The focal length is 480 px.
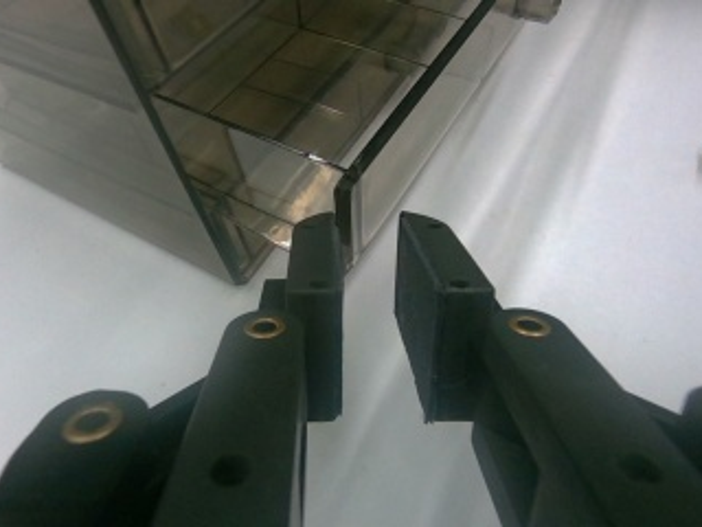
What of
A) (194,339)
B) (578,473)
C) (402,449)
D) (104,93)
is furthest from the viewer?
(194,339)

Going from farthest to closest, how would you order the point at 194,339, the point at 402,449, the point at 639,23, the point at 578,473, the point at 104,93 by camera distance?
the point at 639,23 > the point at 194,339 > the point at 402,449 > the point at 104,93 > the point at 578,473

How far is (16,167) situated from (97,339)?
0.297ft

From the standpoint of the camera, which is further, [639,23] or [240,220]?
[639,23]

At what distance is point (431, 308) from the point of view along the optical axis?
0.273 feet

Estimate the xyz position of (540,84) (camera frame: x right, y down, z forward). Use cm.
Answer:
(7.9, -7.4, 20.0)

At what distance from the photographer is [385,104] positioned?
0.192 m

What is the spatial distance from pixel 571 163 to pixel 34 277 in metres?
0.196

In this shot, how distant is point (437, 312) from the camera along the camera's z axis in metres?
0.080

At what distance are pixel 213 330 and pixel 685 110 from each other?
0.193m

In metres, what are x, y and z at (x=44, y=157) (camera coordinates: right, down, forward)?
(-0.102, -0.035, 0.154)

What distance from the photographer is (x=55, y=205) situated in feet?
0.596

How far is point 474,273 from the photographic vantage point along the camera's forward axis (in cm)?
8.4

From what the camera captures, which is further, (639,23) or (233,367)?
(639,23)

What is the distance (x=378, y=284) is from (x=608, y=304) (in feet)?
0.224

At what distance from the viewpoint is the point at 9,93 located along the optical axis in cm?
12.8

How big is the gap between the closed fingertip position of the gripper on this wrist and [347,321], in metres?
0.037

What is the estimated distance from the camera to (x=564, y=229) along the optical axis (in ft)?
0.520

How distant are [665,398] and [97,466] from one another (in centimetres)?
13.4

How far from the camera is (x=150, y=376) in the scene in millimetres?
139

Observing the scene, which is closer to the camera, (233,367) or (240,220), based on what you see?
(233,367)

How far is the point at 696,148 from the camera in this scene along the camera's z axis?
175mm

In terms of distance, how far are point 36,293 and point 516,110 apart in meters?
0.191

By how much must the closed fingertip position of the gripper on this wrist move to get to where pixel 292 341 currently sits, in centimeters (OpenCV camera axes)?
(-1.5, 1.0, -4.0)

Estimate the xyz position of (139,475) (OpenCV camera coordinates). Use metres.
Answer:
(-0.025, 0.025, 0.056)

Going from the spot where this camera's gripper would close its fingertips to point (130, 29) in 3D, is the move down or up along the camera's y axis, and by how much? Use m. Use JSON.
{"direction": "up", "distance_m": 0.044}

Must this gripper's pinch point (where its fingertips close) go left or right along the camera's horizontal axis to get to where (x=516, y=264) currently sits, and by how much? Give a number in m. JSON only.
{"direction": "right", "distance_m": 0.046}
